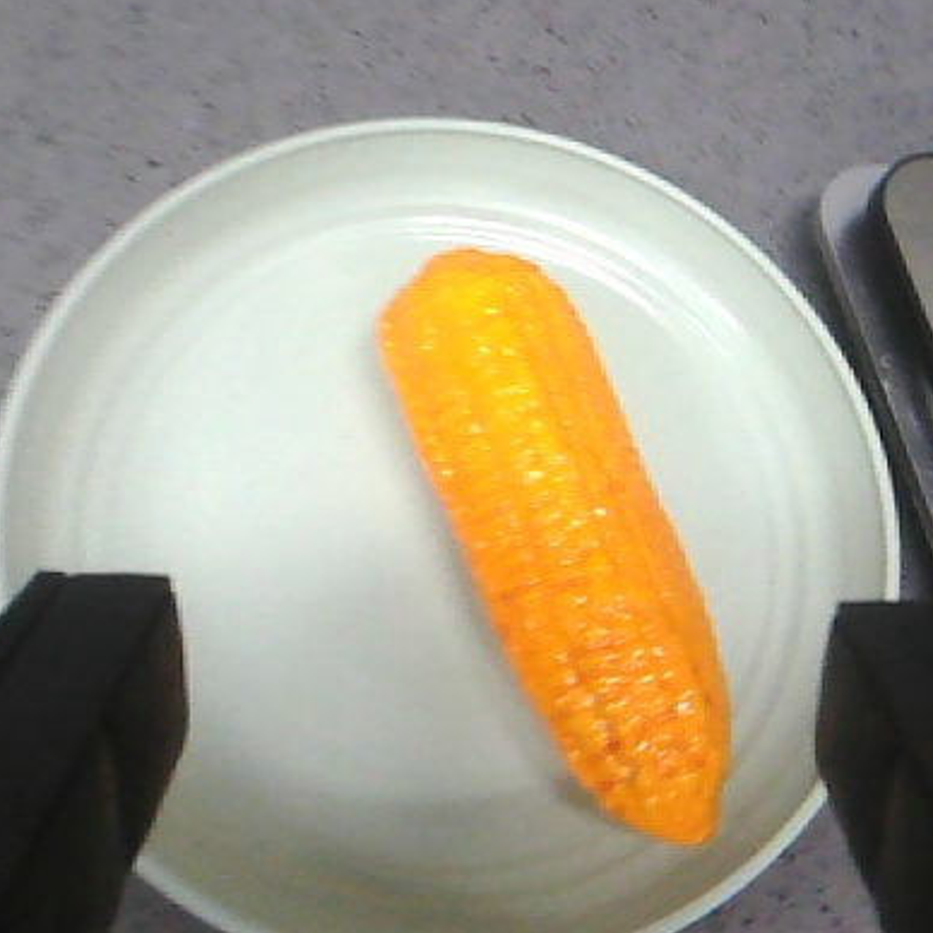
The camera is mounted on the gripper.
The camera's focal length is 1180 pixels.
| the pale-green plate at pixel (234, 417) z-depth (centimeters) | 28.0 |
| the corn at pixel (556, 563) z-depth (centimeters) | 24.1 |
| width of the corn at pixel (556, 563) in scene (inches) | 1.8 |
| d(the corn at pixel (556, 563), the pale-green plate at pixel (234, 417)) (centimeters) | 8.9 |
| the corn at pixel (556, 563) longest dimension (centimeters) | 13.5 |
